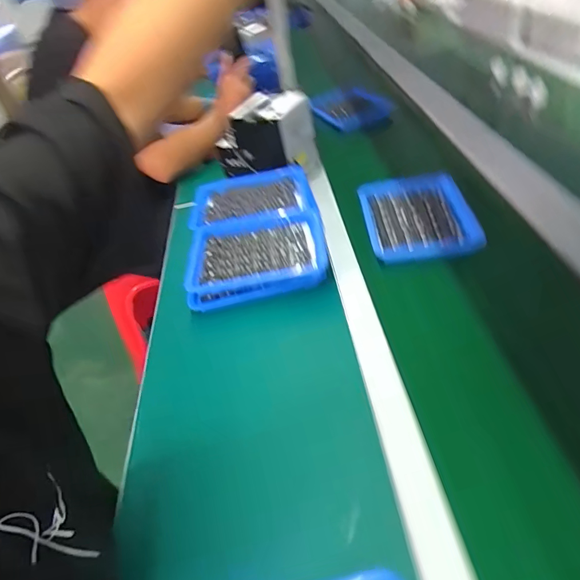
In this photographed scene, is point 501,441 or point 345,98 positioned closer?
point 501,441

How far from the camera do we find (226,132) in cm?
93.8

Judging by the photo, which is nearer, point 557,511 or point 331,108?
point 557,511

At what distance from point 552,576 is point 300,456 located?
304 mm

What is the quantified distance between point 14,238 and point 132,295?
1.072 meters

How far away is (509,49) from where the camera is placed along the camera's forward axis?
1.301 metres

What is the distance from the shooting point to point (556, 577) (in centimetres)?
48.4

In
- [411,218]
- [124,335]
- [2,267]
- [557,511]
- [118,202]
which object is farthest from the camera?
[124,335]

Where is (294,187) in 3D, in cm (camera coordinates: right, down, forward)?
(0.9, -19.6, 84.8)

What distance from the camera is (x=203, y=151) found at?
1.003 m

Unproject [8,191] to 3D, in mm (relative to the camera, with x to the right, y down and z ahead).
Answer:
(-156, -55, 247)

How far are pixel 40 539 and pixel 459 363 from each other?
1.530 feet

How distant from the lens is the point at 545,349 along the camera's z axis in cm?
52.0

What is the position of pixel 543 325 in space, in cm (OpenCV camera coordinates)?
(29.5, 4.2, 51.7)

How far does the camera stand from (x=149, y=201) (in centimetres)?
103.1

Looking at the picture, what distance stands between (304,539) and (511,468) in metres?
0.266

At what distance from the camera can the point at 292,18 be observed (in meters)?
2.142

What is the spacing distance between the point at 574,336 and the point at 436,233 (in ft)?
0.966

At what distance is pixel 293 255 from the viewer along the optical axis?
701 millimetres

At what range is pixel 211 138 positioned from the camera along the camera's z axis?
96.3 cm

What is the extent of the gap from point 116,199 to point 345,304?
2.109ft

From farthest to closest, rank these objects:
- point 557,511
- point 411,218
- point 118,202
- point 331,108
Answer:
1. point 331,108
2. point 118,202
3. point 411,218
4. point 557,511

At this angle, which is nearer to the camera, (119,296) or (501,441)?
(501,441)
